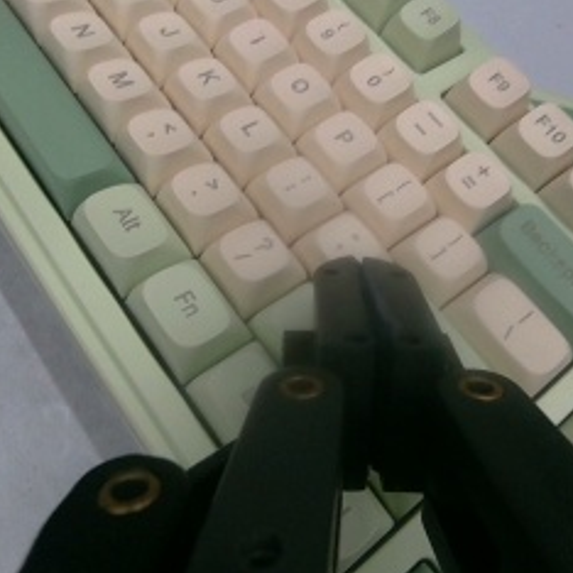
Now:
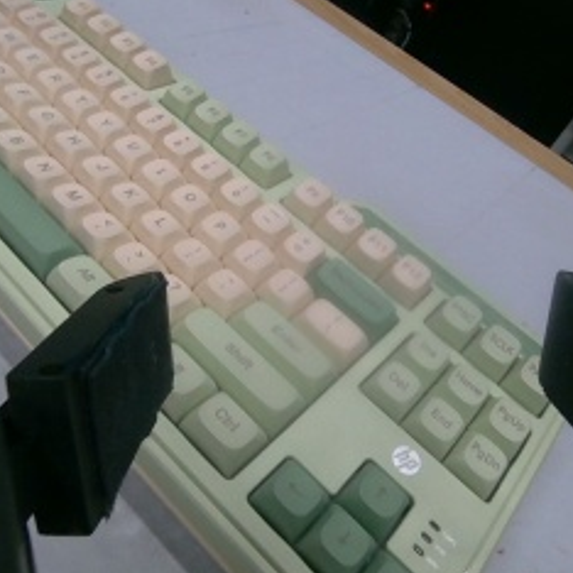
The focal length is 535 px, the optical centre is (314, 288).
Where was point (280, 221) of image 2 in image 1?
[442, 133]
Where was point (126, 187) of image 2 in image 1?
[203, 66]
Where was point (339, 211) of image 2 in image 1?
[541, 119]
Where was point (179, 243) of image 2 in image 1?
[278, 166]
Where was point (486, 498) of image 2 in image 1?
out of view
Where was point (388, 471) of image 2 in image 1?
out of view
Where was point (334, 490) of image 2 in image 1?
out of view
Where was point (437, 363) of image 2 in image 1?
out of view
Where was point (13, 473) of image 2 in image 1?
on the gripper
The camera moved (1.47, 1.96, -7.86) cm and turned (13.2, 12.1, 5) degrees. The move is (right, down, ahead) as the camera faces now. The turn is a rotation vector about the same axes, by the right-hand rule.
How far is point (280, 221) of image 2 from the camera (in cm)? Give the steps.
In image 1: (442, 133)
Lens distortion: small
Without the rotation = (442, 133) rotated by (-13.2, -12.1, -5) degrees = (316, 258)
Parallax in y = 258 − 221 = 37 px
Pixels from centre = 258 − 288 = -30 px
Depth = (focal length × move down − pixels from centre × move ahead) / parallax = (535 × 1.96 − (-30) × (-7.86)) / 37 = (1048.6 − 235.8) / 37 = 812.8 / 37 = 22.0 cm
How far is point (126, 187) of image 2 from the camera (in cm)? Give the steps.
In image 1: (203, 66)
Lens distortion: small
Without the rotation = (203, 66) rotated by (-13.2, -12.1, -5) degrees = (75, 205)
Parallax in x = 75 − 126 = -51 px
Pixels from centre = 75 − 314 = -239 px
Depth = (focal length × move right − pixels from centre × move ahead) / parallax = (535 × 1.47 − (-239) × (-7.86)) / (-51) = (786.45 − 1878.54) / (-51) = -1092.09 / (-51) = 21.4 cm
